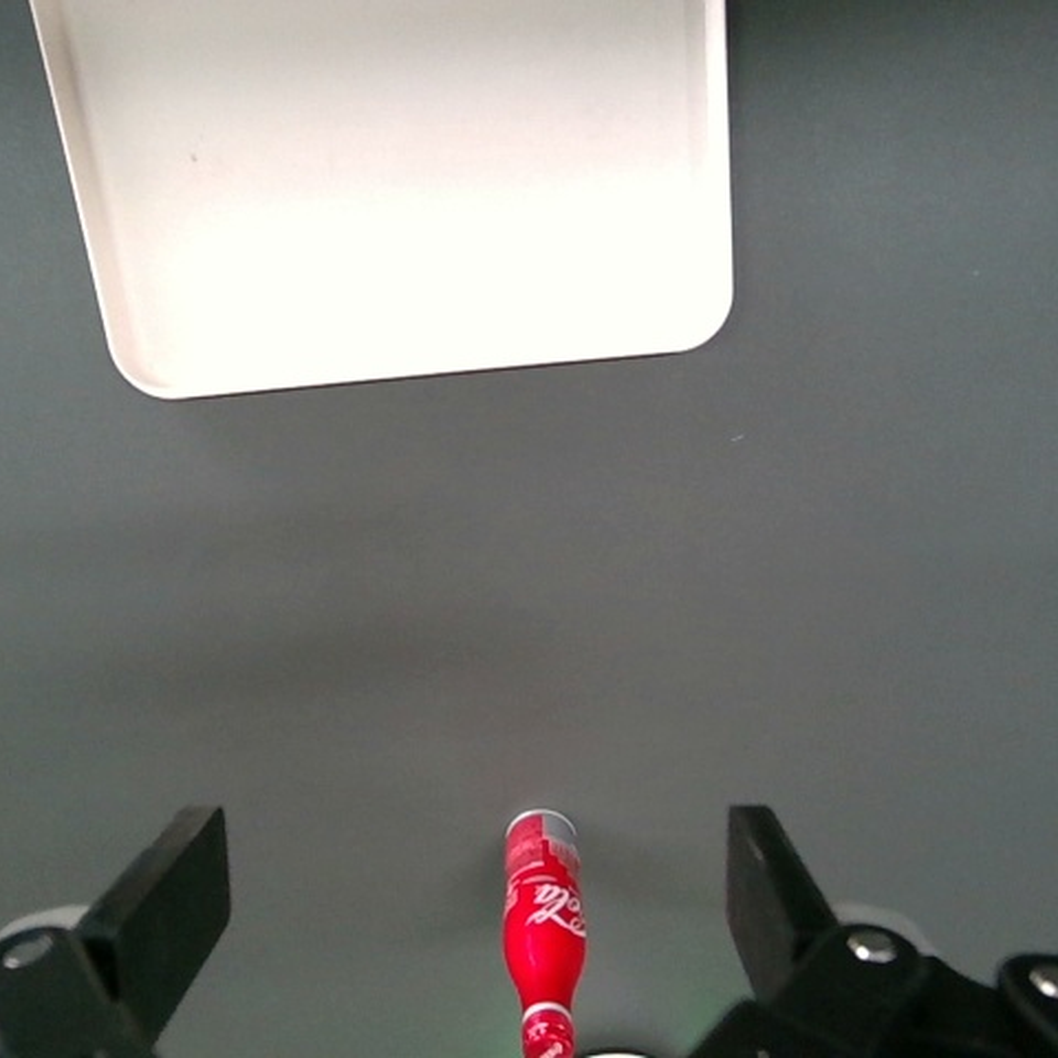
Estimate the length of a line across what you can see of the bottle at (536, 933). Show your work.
True size ≈ 5.0 cm
Edges: (503, 933), (585, 933)
Apparent size = 585 - 503 = 82 px
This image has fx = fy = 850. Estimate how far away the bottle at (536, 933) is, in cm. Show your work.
Depth = focal length * true size / apparent size = 850 * 5.0 / 82 = 51.8 cm
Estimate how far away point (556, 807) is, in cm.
62.2
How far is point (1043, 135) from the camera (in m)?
0.497
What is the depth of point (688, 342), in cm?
52.8
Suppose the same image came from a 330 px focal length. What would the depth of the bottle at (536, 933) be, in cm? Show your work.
Depth = focal length * true size / apparent size = 330 * 5.0 / 82 = 20.1 cm
